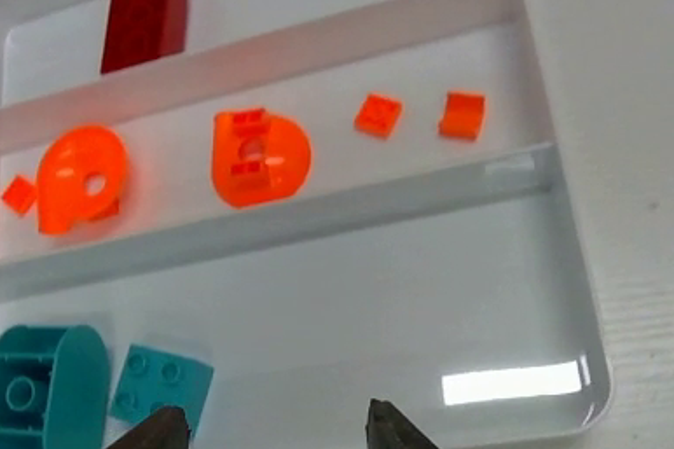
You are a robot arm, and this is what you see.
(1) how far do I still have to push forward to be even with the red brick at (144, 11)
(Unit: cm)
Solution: Roughly 24.2 centimetres.
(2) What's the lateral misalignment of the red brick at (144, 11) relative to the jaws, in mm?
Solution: Left by 67 millimetres.
